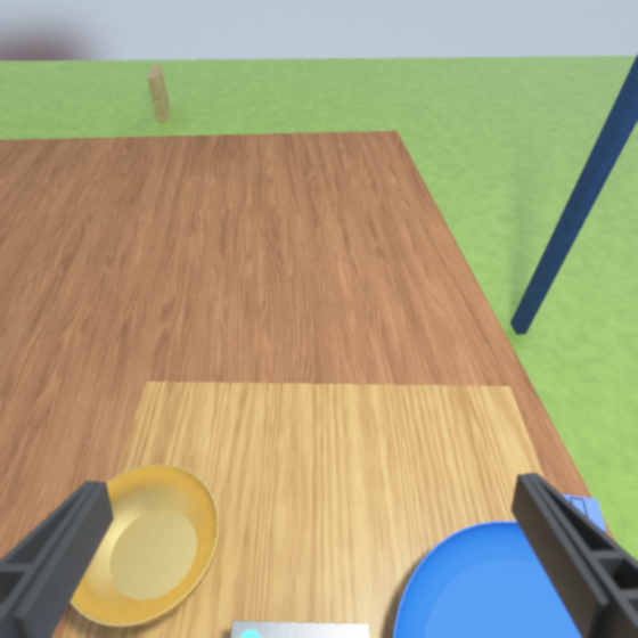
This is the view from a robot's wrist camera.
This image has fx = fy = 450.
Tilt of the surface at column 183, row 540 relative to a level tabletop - 0°
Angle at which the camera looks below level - 46°
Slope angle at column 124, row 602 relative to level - 38°
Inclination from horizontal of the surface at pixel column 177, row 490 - 51°
